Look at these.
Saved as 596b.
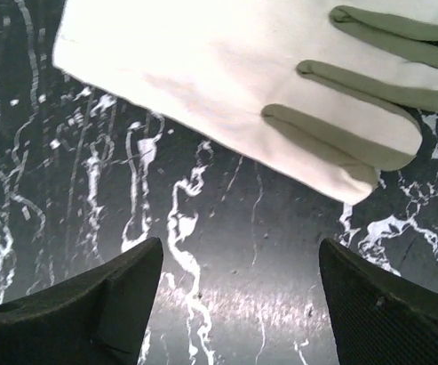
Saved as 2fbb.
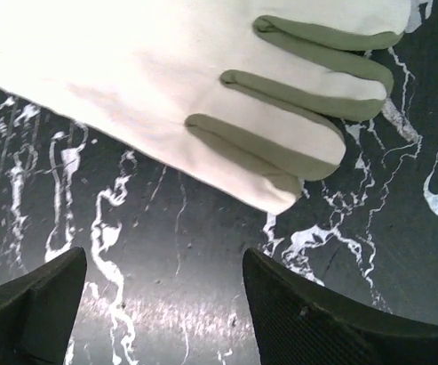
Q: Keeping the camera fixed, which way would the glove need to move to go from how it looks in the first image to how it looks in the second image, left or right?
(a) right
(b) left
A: b
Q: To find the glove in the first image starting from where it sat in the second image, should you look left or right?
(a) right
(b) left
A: a
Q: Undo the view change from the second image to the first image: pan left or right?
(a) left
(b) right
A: b
